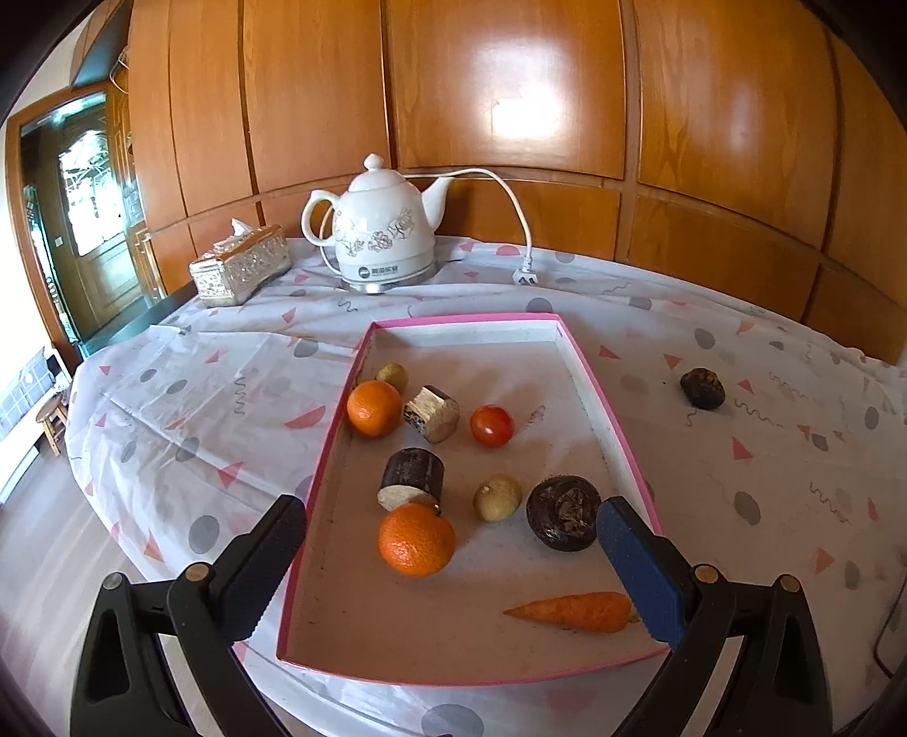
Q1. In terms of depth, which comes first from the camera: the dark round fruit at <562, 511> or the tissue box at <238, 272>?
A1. the dark round fruit

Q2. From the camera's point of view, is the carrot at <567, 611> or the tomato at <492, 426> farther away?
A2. the tomato

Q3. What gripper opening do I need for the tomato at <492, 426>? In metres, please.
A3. ~0.03 metres

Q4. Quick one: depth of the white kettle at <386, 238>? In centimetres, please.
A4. ~42 centimetres

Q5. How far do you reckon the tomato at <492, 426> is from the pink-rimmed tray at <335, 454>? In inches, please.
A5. ~4 inches

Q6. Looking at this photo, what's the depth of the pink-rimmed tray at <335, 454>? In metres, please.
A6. ~0.22 metres

